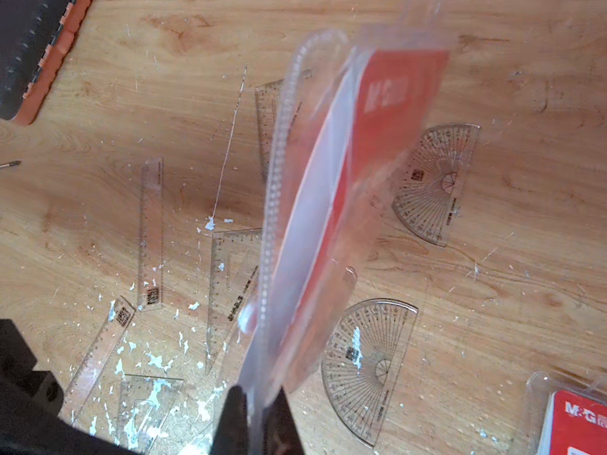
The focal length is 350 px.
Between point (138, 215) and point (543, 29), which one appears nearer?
point (543, 29)

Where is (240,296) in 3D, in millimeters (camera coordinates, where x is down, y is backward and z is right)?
(59, -333, -62)

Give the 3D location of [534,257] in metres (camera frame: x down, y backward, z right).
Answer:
(0.018, -0.281, 0.162)

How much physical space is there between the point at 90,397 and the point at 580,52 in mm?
526

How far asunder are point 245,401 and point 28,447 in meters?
0.060

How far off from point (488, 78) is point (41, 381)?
36.0 centimetres

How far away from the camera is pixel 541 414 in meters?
0.262

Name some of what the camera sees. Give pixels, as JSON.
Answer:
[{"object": "clear straight ruler", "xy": [151, 232]}]

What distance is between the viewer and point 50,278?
1.313 ft

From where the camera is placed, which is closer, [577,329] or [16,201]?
[577,329]

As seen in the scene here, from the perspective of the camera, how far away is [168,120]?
405 millimetres

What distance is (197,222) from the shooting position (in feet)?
1.188

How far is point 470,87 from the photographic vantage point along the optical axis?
319 mm

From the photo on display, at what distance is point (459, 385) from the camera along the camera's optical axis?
27.6 cm

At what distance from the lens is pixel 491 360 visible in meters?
0.274

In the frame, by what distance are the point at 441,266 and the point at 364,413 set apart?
0.120m

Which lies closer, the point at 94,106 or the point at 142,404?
the point at 142,404

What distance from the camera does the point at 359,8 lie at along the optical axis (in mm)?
366
